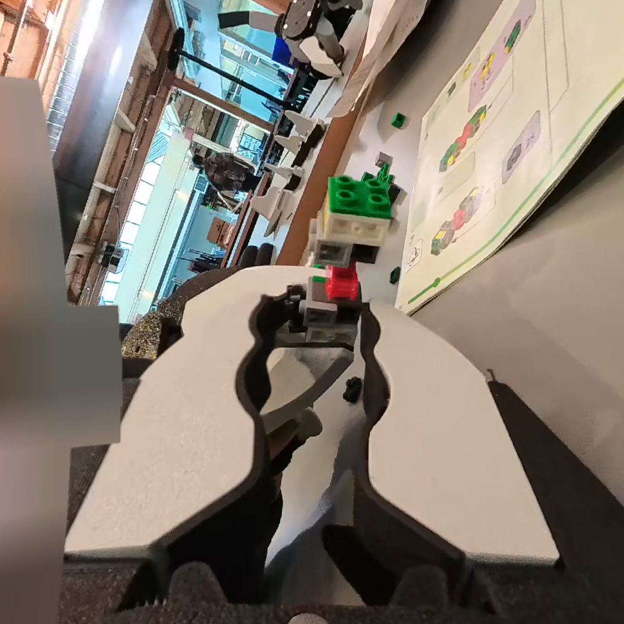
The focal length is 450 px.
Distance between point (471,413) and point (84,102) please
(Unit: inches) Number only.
234.3
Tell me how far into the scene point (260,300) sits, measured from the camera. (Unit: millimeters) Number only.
121
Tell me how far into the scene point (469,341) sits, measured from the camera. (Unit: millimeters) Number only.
175
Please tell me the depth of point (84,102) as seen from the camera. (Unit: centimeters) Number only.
498.3
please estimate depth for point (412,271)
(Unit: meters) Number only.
0.244
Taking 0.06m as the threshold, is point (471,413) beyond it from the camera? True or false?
true
